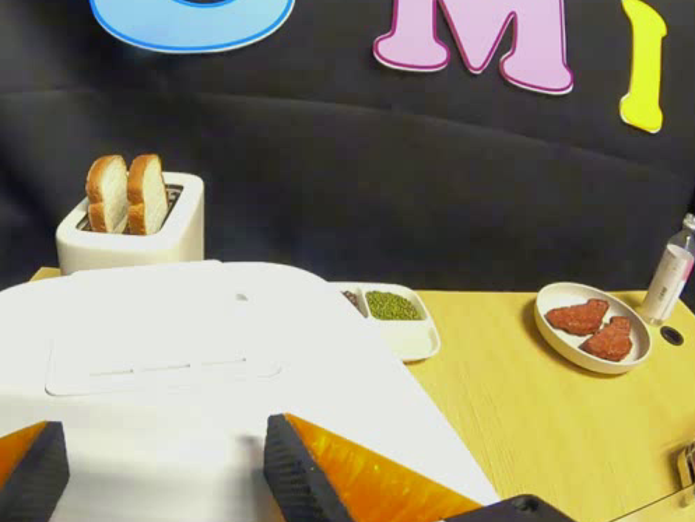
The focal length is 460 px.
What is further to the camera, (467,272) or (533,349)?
(467,272)

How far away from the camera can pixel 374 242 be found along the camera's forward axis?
2.312ft

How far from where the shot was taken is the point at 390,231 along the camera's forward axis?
701mm

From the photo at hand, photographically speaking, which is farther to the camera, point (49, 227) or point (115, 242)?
point (49, 227)

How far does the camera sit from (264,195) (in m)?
0.63

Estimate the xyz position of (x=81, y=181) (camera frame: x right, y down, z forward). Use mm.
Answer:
(-365, -131, 535)

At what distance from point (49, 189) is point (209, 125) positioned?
10.08 inches

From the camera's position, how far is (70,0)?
0.42 meters

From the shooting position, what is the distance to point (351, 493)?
0.12 meters

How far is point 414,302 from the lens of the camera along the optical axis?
0.62 m

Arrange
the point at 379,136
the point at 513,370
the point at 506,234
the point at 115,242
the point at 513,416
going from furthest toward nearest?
the point at 506,234
the point at 379,136
the point at 513,370
the point at 513,416
the point at 115,242

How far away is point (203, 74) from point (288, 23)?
14.3 cm

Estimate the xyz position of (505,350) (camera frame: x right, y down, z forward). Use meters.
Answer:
(0.225, 0.131, 0.576)

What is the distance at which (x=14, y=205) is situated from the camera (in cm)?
52.9

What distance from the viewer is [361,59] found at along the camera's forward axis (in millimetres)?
566

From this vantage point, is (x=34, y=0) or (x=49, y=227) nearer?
(x=34, y=0)

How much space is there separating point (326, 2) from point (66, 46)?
0.36 m

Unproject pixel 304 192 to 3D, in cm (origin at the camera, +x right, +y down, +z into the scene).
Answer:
(-6.0, -11.1, 63.9)

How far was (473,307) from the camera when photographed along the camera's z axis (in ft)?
2.17

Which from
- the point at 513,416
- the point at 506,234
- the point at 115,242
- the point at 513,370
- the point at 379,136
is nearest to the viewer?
the point at 115,242

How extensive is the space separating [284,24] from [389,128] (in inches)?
8.50

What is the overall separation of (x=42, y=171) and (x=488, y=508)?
653 mm

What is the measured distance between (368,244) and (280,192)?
16.8 cm
